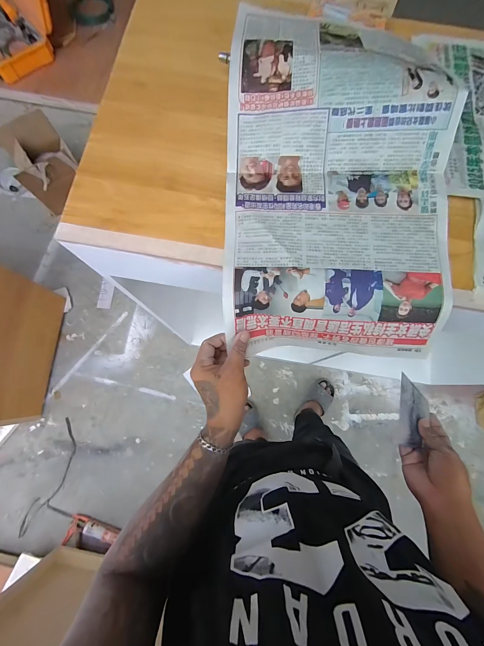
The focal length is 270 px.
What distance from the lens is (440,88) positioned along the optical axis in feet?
1.171

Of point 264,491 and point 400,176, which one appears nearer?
point 264,491

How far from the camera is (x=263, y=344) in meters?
1.302

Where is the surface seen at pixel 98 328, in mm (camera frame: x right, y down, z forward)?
(-724, 33, 1374)

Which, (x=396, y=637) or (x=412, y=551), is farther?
(x=412, y=551)

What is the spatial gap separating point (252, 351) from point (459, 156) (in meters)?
1.009

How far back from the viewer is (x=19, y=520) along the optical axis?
3.762 ft

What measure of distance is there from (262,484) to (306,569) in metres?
0.141

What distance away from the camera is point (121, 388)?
1291 mm

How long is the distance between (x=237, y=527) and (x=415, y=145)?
565mm

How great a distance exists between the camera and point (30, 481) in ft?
3.904

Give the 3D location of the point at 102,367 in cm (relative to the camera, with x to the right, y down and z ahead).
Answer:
(-67.6, 21.9, 131.3)

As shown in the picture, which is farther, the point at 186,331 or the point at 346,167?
the point at 186,331

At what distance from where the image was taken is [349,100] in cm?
37.6

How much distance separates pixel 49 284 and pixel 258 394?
1213mm

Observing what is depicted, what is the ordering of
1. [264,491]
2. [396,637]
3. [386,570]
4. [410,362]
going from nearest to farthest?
[396,637] → [386,570] → [264,491] → [410,362]

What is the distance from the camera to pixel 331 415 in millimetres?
1253

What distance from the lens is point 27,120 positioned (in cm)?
136.2

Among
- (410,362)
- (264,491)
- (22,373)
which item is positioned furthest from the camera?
(410,362)

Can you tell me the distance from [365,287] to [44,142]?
181.2 centimetres

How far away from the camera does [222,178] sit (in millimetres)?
412

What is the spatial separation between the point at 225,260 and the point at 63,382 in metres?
1.299

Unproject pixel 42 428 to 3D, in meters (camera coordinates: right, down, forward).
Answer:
(-0.927, 0.492, 1.248)
